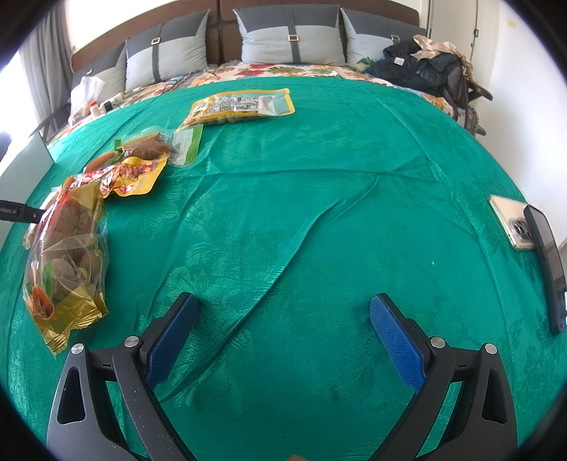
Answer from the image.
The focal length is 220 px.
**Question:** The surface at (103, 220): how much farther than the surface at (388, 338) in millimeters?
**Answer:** about 53 mm

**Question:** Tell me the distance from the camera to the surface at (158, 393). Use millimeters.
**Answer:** about 81 mm

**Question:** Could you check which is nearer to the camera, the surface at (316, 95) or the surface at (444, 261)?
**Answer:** the surface at (444, 261)

